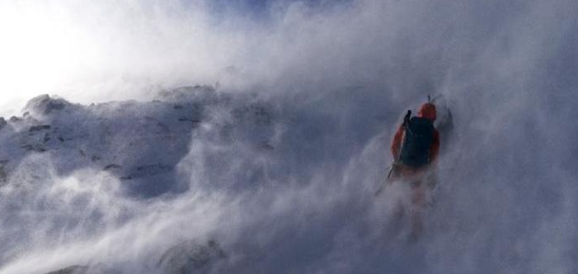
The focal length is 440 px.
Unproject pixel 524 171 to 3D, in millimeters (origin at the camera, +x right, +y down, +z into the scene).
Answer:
(8090, 1168, 15863)

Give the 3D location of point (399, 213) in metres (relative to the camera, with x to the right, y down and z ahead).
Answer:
(3.62, 2.51, 14.91)

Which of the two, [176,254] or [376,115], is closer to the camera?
[176,254]

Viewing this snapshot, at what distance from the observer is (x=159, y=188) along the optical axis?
1817cm

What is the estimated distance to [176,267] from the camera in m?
12.7

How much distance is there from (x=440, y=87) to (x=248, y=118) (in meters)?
10.7

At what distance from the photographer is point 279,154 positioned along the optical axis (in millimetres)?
21566

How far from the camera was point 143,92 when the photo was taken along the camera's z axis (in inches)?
1233

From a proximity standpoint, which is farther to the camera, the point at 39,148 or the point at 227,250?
the point at 39,148

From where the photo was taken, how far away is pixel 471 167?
1684 cm

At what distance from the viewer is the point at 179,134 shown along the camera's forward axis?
75.7 ft

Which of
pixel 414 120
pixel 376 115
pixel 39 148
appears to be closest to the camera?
pixel 414 120

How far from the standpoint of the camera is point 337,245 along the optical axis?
14.1 metres

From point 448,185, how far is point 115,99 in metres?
23.3

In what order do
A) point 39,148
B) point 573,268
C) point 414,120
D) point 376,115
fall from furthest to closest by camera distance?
1. point 376,115
2. point 39,148
3. point 414,120
4. point 573,268

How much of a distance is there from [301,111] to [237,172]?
10338 mm

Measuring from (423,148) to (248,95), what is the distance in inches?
716

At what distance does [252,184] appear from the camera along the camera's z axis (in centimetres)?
1837

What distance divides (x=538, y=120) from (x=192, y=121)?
55.4 feet

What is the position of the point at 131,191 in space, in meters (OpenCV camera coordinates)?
(-6.49, 2.23, 17.67)

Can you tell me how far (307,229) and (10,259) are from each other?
971 centimetres

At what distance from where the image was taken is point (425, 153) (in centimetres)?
1418

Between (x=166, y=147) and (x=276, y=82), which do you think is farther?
(x=276, y=82)
